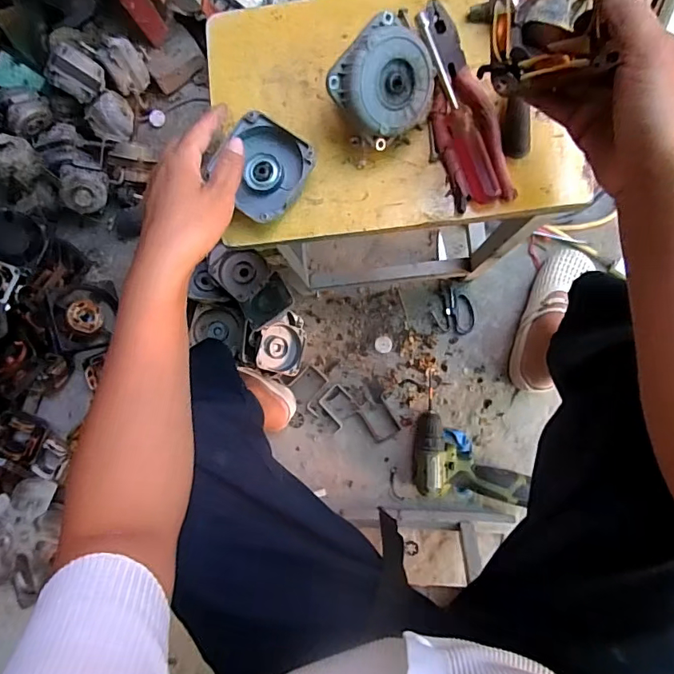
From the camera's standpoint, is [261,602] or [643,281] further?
[261,602]

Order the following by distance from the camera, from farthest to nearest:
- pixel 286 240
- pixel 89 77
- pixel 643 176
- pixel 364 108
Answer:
pixel 89 77 > pixel 286 240 > pixel 364 108 > pixel 643 176

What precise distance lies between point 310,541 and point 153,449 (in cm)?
19.7

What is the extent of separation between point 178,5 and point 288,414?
752 mm

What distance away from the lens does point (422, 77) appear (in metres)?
0.378

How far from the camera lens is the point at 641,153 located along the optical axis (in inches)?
10.92

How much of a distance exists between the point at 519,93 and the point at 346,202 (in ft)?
0.525

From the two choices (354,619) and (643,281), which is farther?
(354,619)

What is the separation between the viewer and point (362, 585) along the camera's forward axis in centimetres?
44.9

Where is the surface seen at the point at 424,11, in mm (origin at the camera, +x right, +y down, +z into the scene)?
(79, -297, 418)

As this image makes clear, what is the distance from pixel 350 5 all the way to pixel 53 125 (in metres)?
0.656

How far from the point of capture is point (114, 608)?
265 millimetres

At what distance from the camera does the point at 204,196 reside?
13.53 inches

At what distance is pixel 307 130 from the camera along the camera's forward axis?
43.2 centimetres

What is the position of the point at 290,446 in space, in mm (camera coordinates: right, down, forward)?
(-87, 199, 863)

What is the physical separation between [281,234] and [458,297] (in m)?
0.491

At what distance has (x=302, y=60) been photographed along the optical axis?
0.435 meters

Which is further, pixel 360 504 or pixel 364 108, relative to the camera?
pixel 360 504

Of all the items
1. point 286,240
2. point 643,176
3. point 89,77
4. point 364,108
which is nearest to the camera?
point 643,176

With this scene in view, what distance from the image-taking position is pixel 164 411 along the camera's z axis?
333mm

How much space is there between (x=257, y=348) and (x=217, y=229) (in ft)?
1.408

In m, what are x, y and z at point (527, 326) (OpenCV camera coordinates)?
(0.316, -0.019, 0.798)

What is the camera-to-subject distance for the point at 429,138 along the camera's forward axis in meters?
0.421
